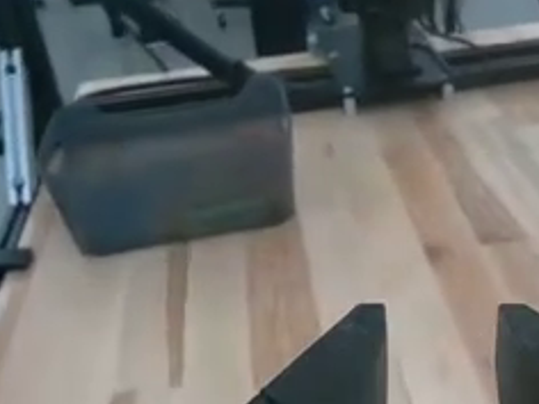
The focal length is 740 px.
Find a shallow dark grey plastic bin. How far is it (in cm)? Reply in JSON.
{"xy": [165, 174], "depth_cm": 56.6}
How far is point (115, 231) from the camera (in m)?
0.582
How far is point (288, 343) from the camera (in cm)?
48.6
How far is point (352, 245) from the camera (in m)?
0.577
